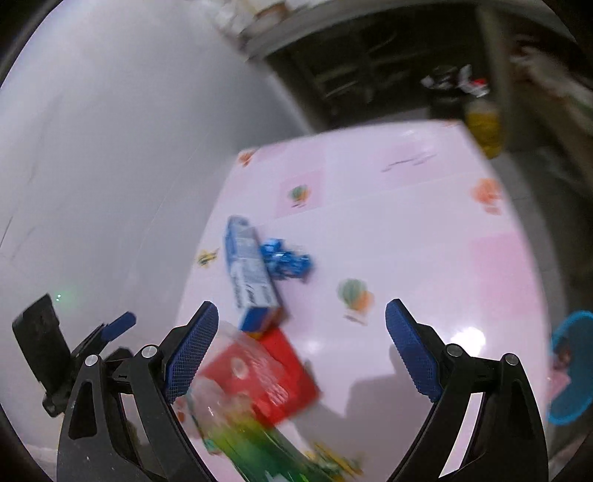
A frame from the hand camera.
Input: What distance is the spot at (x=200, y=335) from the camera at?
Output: 87 millimeters.
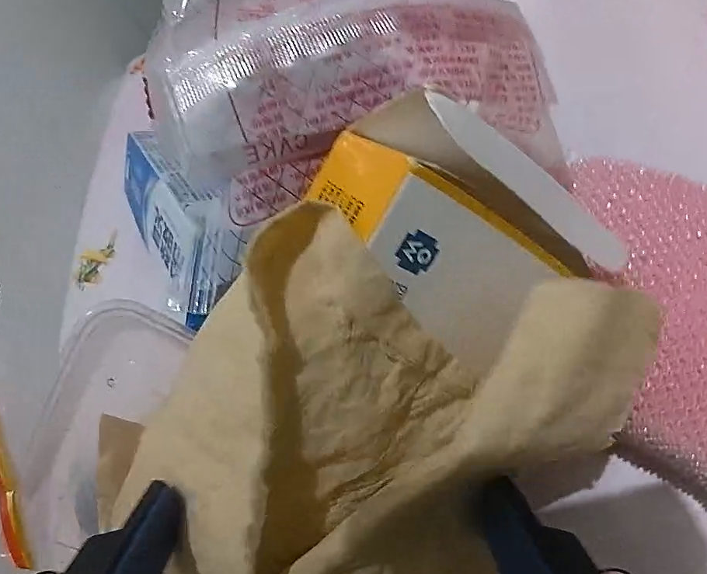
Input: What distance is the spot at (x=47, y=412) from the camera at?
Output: 334 millimeters.
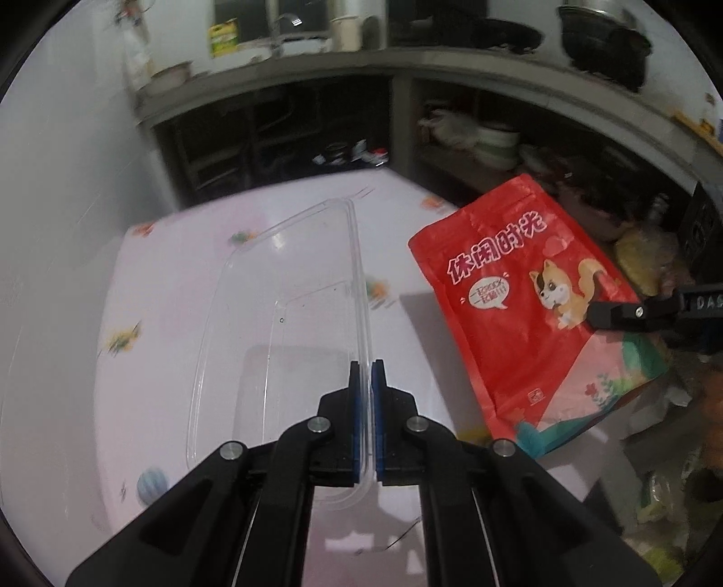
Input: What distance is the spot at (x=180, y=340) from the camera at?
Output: 260 millimeters.
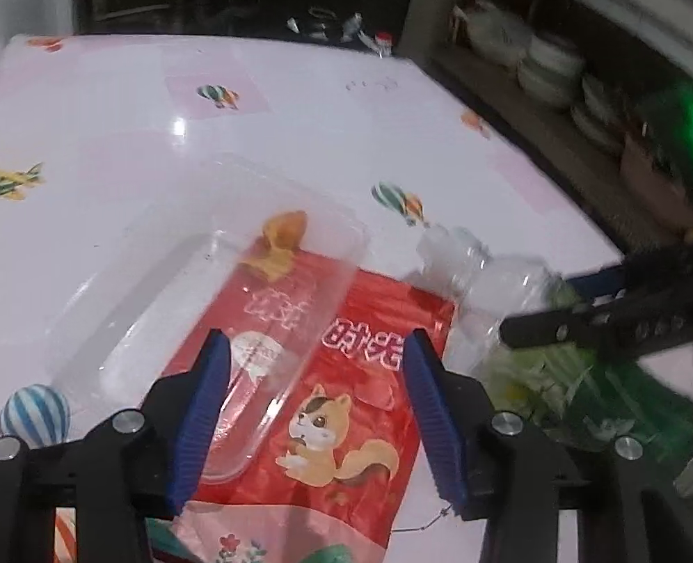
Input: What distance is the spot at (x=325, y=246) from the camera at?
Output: 291 millimeters.
